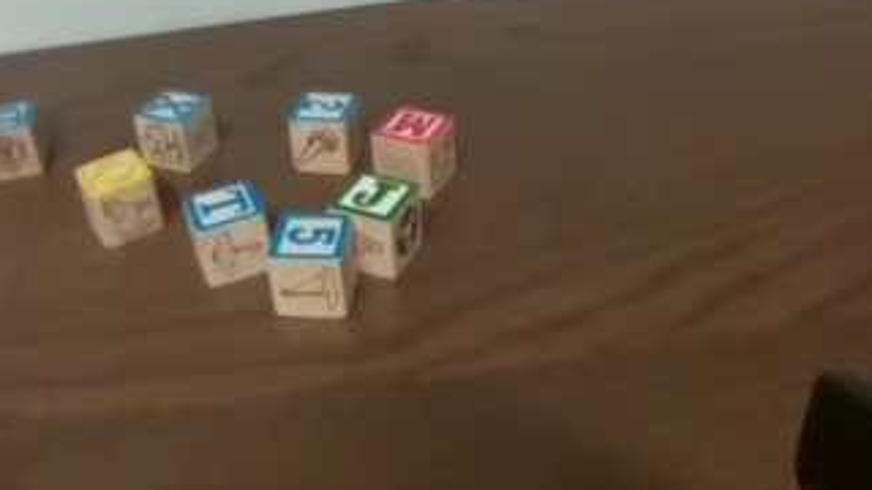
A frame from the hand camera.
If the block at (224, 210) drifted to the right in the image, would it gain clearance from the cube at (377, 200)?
No

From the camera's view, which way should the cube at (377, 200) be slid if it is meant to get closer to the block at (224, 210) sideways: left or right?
Left

